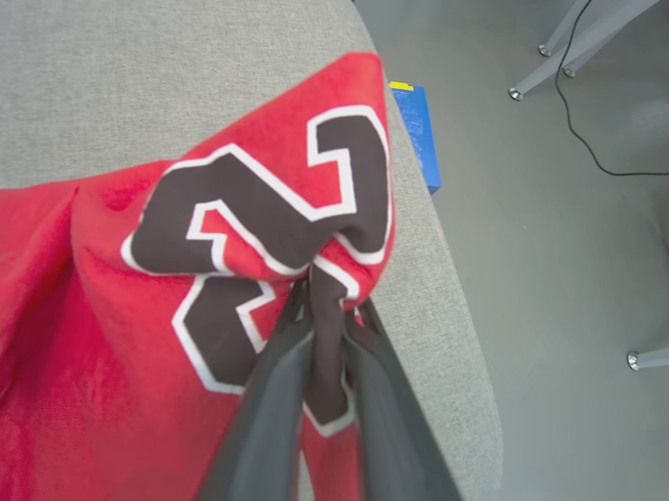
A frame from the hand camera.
For the log: distance between pixel (x=440, y=72) and pixel (x=481, y=403)? Answer in centimetres.
Approximately 107.7 cm.
ok so pixel (x=539, y=396) and pixel (x=440, y=319), which one is further away from the camera in this shot
Farther: pixel (x=539, y=396)
Estimate depth: pixel (x=481, y=403). Answer in centimetres.
22.3 cm from the camera.
Distance, pixel (x=539, y=396) to pixel (x=602, y=154)? Answer in centimetres.
About 80.6 cm apart.
Does pixel (x=440, y=72) sit beyond the 300 cm mark from the camera? Write 1 for yes and 0 for no.
0
What's the camera's distance to pixel (x=429, y=373)? Answer in centimetres.
Looks like 21.8 cm.
Range to pixel (x=606, y=381)? Answer in centimetres.
Depth: 87.8 cm.
